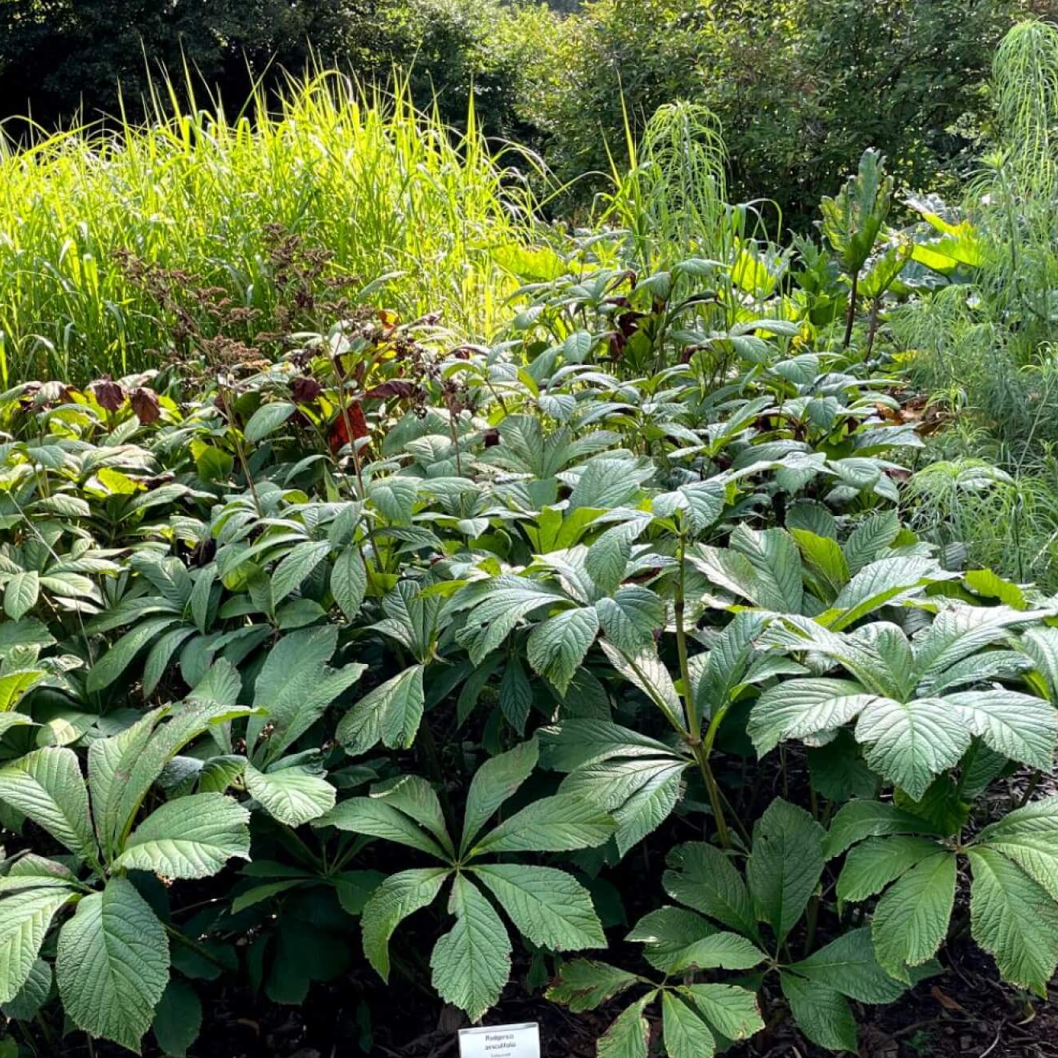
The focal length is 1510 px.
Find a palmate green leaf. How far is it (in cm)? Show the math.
Position in the image: (114, 965)
Edges: (112, 1039), (114, 878)
Apparent size = sqrt((114 - 112)^2 + (1039 - 878)^2) = 161 px
True size: about 19.5 cm
Distance from the camera = focal length * true size / apparent size = 1510 * 19.5 / 161 = 182.9 cm
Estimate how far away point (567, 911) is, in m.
1.936
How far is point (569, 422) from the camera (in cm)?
266.0
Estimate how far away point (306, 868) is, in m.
2.248
